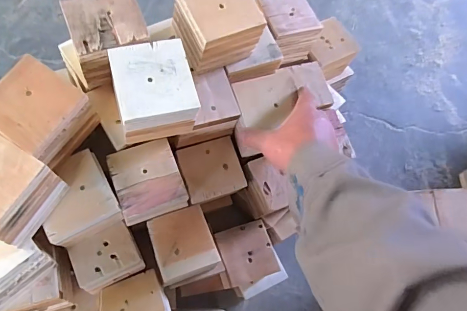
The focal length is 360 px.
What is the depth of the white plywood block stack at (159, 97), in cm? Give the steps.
Edges: (146, 42), (164, 137)
Actual size ≈ 12.2 cm
Size in pixels = √((164 − 146)² + (137 − 42)²) = 97 px
Distance from the camera = focal length × actual size / size in pixels = 360 × 12.2 / 97 = 45.3 cm
